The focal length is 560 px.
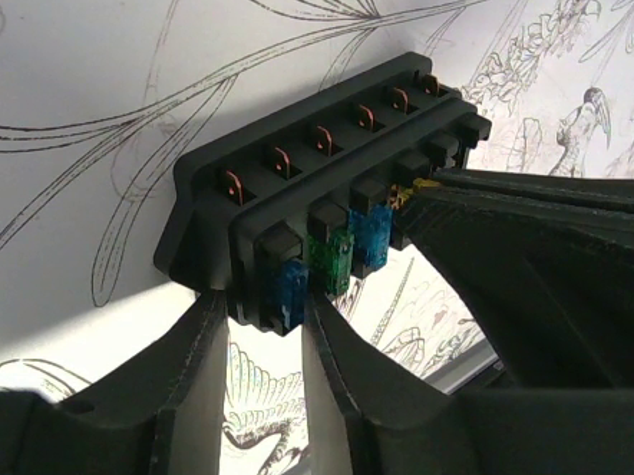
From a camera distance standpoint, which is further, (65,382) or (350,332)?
(65,382)

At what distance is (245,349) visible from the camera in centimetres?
19.7

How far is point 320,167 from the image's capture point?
0.143 meters

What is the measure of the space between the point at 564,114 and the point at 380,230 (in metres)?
0.213

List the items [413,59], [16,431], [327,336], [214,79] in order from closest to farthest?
1. [16,431]
2. [327,336]
3. [214,79]
4. [413,59]

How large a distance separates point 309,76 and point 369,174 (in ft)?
0.106

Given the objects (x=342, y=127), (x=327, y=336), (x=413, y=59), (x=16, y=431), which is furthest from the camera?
(x=413, y=59)

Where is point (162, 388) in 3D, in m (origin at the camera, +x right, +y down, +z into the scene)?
(-0.023, 0.022, 0.081)

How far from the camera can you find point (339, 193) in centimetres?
14.2

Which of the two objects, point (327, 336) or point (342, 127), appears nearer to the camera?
point (327, 336)

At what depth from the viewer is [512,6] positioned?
0.715 feet

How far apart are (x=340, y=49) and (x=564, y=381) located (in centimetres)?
10.3

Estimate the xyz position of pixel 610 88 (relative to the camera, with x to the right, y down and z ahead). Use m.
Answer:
(0.176, -0.090, 0.351)

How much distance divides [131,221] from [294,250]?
4.0 cm

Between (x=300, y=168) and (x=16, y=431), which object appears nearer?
(x=16, y=431)

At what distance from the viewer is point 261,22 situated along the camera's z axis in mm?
133

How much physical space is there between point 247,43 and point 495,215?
0.071 metres

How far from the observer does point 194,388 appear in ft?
0.265

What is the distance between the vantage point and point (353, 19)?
156 mm

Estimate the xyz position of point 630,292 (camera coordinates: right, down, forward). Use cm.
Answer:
(6.3, 1.1, 11.7)

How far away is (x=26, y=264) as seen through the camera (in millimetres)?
117

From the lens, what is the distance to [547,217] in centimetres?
12.7

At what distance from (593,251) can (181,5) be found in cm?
9.9
